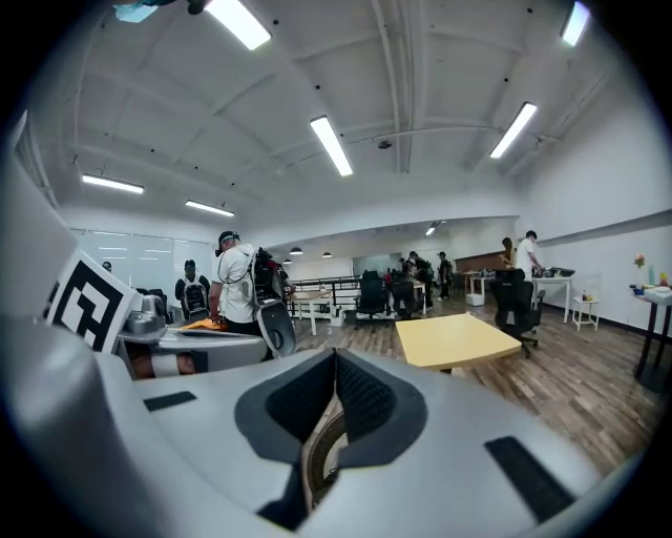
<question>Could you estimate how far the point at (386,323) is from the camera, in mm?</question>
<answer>It's roughly 3279mm from the lens.</answer>
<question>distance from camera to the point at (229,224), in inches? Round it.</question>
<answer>About 181in.</answer>
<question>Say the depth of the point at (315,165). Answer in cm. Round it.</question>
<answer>I'd estimate 327cm.</answer>
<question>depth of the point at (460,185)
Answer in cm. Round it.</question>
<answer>Depth: 290cm.</answer>
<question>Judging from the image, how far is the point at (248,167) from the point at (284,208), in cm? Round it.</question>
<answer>Looks like 153cm.</answer>
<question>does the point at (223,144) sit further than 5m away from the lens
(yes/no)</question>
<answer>no</answer>
